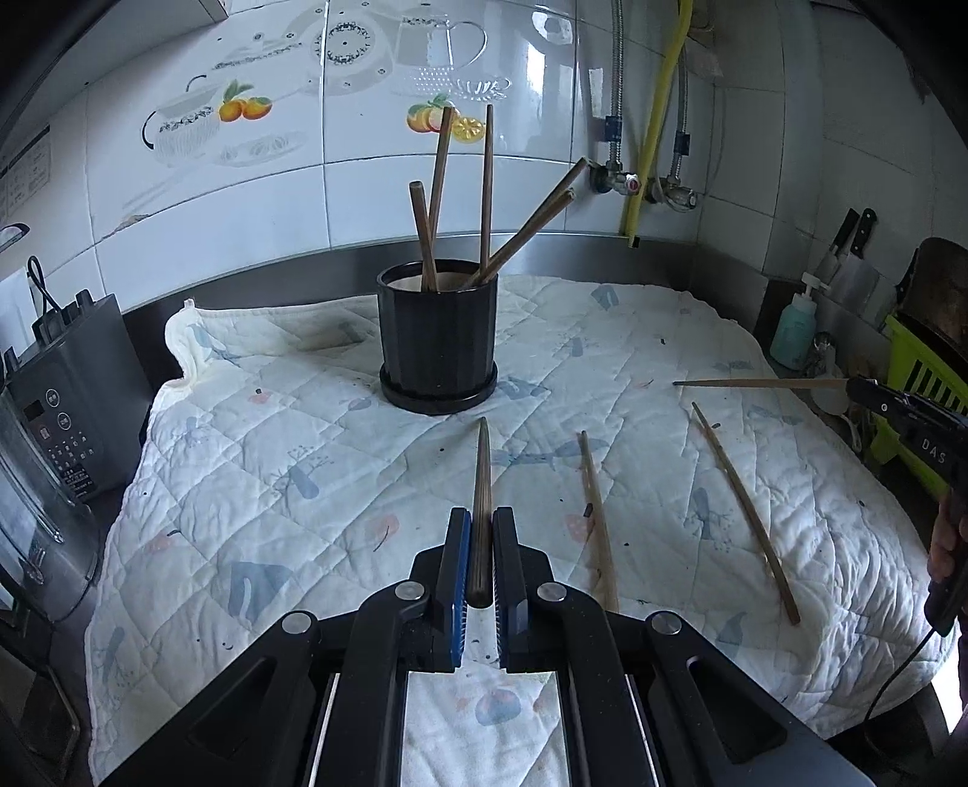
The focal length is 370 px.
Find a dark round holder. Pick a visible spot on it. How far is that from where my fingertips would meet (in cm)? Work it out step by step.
Where the fingertips would meet: at (484, 517), depth ≈ 13.1 cm
Dark round holder: at (438, 367), depth ≈ 30.5 cm
Ahead = object depth - fingertip depth = 30.5 - 13.1 = 17.4 cm
Right of the fingertips ≈ -3.8 cm
Down from the fingertips ≈ -7.9 cm
Straight-line distance = sqrt(ahead^2 + right^2 + down^2) = sqrt(17.4^2 + (-3.8)^2 + (-7.9)^2) = 19.5 cm
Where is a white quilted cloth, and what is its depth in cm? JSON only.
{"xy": [280, 490], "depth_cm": 24.4}
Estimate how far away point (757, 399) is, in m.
0.36
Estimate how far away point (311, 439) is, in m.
0.29
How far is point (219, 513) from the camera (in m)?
0.22
